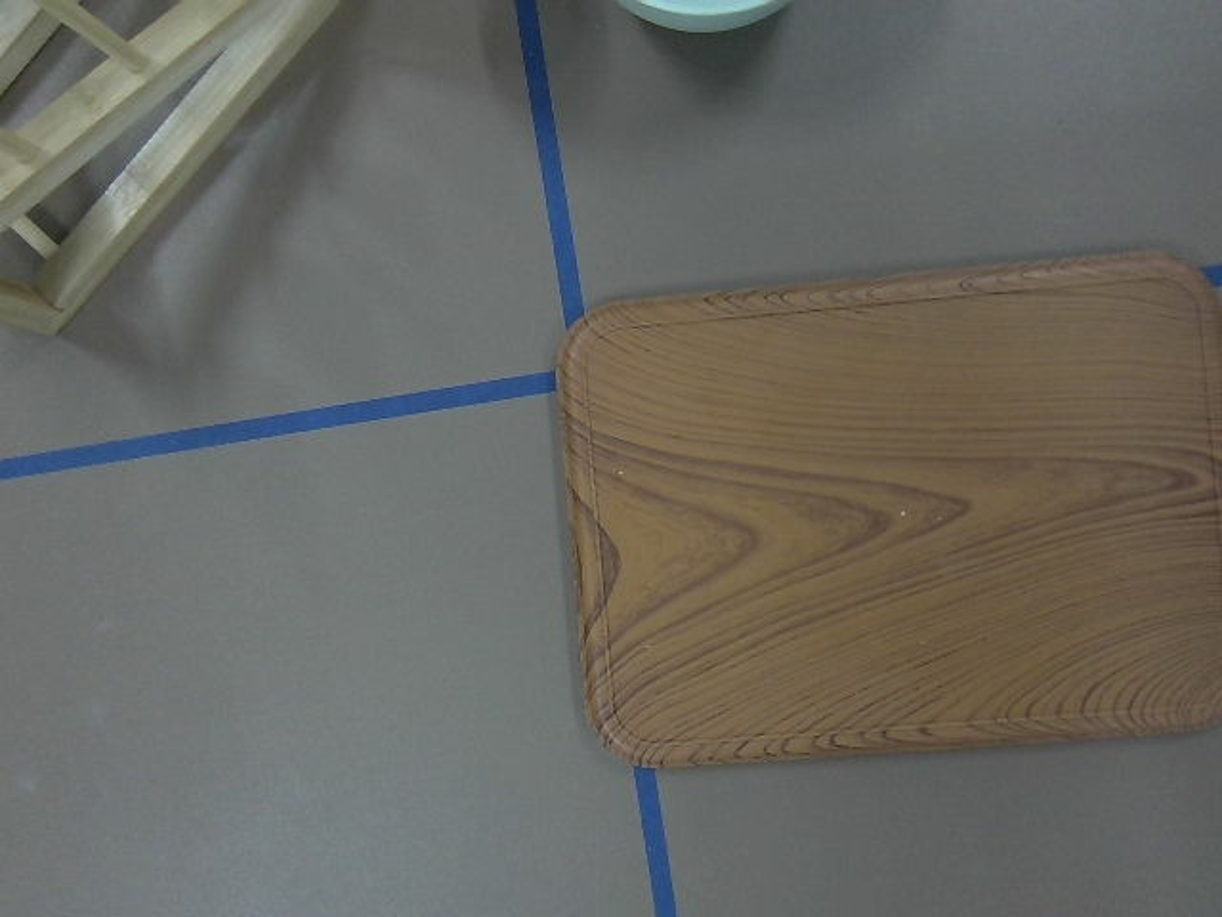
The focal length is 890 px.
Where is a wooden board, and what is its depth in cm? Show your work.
Position in the image: (902, 514)
Edge pixels: (884, 279), (917, 748)
Apparent span = √((917 − 884)² + (748 − 279)²) = 470 px
Physical span ≈ 21.2 cm
Depth = focal length × physical span ÷ apparent span = 890 × 21.2 ÷ 470 = 40.1 cm
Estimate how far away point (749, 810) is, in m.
0.415
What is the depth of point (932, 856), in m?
0.411
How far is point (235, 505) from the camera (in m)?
0.429
